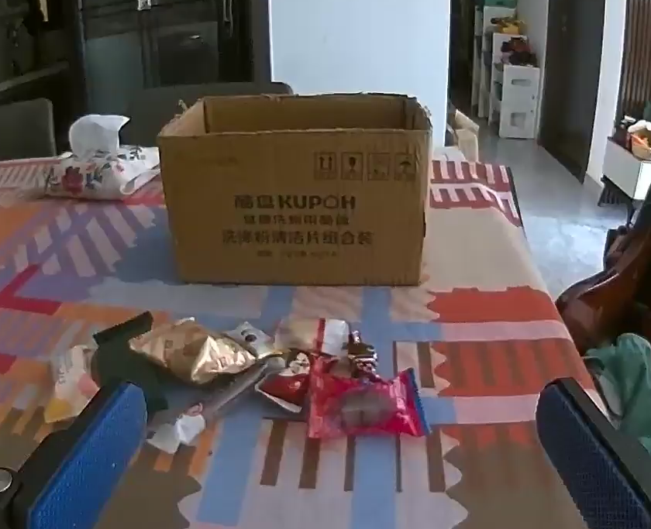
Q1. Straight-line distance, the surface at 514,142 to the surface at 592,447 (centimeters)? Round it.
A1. 378 cm

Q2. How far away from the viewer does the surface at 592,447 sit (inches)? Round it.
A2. 3 in

